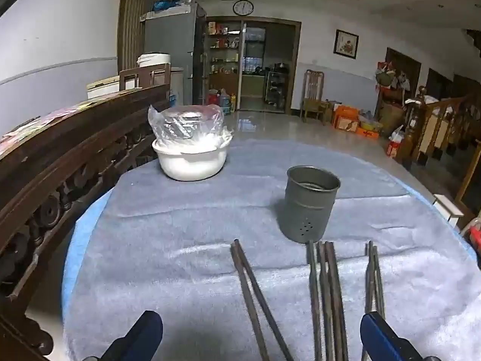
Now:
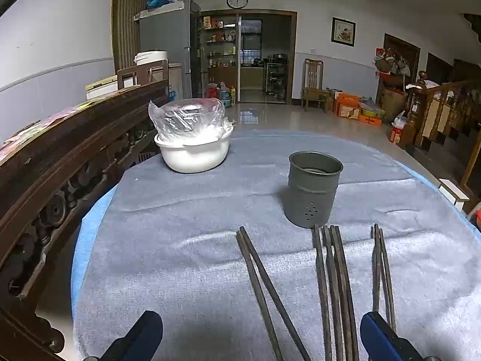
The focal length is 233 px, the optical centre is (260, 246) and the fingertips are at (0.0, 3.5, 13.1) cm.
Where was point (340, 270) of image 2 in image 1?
[333, 287]
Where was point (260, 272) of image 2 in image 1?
[253, 286]
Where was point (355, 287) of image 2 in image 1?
[348, 304]
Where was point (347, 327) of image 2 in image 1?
[338, 345]
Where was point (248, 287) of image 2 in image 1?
[241, 301]
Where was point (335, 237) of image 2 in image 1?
[329, 253]
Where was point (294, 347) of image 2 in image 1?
out of view
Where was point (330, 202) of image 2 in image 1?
[326, 217]
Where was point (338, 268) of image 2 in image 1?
[331, 285]
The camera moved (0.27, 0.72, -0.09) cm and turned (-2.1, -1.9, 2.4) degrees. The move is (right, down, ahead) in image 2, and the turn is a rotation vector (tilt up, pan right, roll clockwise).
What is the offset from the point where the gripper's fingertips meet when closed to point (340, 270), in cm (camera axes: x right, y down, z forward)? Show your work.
Same point in image 1: (333, 287)
Lens distortion: small
Without the rotation = (333, 287) rotated by (2.1, 1.9, -2.4) degrees = (343, 275)
Parallax in y = 275 - 270 = 5 px, too small to triangulate
Depth ≈ 29.8 cm
Right of the camera ≈ 10.7 cm
Down from the camera ≈ 3.3 cm
From the fingertips = (right, down, depth) - fingertips = (10.7, 3.3, 29.8) - (0.0, 3.5, 13.1) = (10.7, -0.2, 16.7) cm
Would the fingertips close on that exact spot? no
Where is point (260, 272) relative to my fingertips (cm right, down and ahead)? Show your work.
Same point in image 1: (253, 286)
Lens distortion: small
Without the rotation = (253, 286) rotated by (2.1, 1.9, -2.4) degrees = (262, 277)
Parallax in y = 277 - 272 = 5 px, too small to triangulate
Depth ≈ 29.8 cm
Right of the camera = (x - centre x) · depth / focal length = (260 - 260) · 29.8 / 233 = 0.0 cm
Down from the camera = (y - centre y) · depth / focal length = (272 - 246) · 29.8 / 233 = 3.3 cm
From the fingertips = (right, down, depth) - fingertips = (0.0, 3.3, 29.8) - (0.0, 3.5, 13.1) = (0.0, -0.2, 16.7) cm
Would the fingertips close on that exact spot? no
